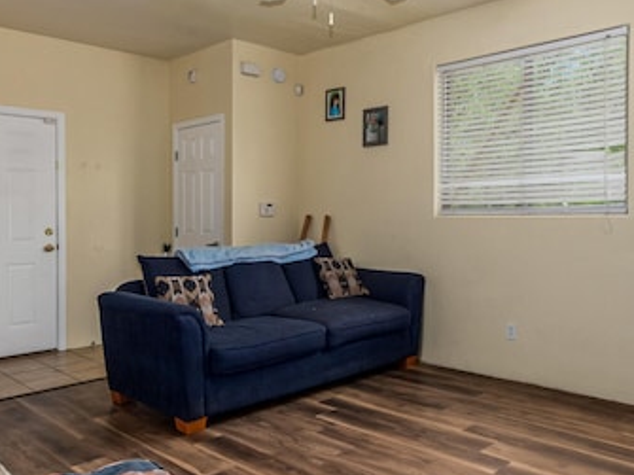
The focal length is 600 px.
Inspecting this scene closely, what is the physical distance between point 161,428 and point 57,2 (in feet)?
10.1

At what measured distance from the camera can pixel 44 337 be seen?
18.2 ft

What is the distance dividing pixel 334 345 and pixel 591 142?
2.11 meters

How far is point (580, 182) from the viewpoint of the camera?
365 cm

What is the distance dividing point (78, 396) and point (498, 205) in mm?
3091

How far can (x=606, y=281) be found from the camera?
3466 mm

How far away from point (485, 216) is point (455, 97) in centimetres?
95

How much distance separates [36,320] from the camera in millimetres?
5494

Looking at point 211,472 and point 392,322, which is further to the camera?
point 392,322

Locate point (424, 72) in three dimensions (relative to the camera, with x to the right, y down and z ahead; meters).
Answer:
(0.84, -1.27, 4.54)

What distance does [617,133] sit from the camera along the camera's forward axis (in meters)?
3.44

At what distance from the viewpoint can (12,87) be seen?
5.31 m

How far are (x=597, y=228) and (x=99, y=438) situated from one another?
122 inches

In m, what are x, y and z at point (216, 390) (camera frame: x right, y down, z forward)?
(-0.54, 0.85, 3.44)

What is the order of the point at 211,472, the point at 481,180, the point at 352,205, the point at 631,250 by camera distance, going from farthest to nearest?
1. the point at 352,205
2. the point at 481,180
3. the point at 631,250
4. the point at 211,472

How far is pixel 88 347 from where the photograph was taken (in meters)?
5.72

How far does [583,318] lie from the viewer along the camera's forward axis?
141 inches

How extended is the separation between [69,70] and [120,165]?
2.93 ft

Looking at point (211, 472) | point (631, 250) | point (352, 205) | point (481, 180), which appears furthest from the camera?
point (352, 205)

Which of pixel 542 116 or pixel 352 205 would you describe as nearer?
pixel 542 116

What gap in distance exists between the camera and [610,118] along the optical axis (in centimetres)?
348

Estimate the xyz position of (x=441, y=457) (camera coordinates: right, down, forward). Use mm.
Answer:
(612, 1068, 2838)

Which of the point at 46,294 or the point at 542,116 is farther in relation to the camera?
the point at 46,294
